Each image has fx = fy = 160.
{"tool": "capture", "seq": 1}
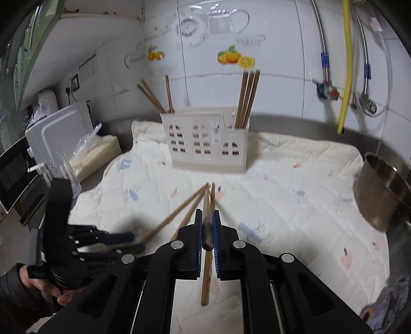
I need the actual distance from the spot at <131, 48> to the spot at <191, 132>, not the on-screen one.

~408 millimeters

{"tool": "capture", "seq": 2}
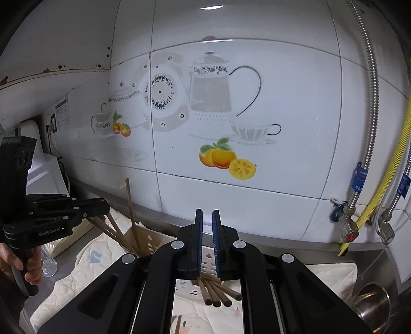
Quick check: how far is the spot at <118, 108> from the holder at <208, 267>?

~375 millimeters

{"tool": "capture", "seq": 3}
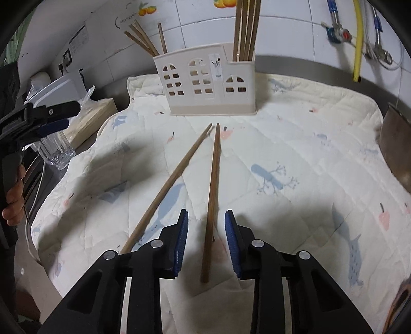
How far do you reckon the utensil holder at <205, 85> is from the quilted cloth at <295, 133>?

~180 millimeters

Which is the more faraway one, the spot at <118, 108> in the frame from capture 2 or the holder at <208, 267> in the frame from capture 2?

The spot at <118, 108> in the frame from capture 2

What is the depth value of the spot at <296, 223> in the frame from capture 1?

~224 millimeters

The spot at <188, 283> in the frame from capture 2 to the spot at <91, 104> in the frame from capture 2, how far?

~472 millimeters

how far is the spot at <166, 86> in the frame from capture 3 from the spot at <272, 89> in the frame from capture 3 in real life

~238 millimeters

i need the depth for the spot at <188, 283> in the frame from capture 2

~206 millimeters

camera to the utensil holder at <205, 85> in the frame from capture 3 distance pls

~257 millimeters

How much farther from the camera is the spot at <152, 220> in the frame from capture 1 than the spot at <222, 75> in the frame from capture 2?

59 millimeters

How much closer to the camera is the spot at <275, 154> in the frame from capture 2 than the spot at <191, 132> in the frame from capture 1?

96 millimeters

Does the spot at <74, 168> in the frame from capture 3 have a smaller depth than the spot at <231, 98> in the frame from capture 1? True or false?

True

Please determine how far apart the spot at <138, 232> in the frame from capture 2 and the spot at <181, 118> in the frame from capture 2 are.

~234 millimeters

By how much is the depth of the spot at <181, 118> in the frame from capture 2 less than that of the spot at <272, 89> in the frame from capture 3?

45 millimeters

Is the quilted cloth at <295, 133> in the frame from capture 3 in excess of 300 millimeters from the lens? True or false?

False

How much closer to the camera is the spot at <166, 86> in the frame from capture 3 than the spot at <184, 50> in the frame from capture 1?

58 millimeters

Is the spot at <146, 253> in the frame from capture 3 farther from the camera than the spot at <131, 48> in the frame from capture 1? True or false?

False

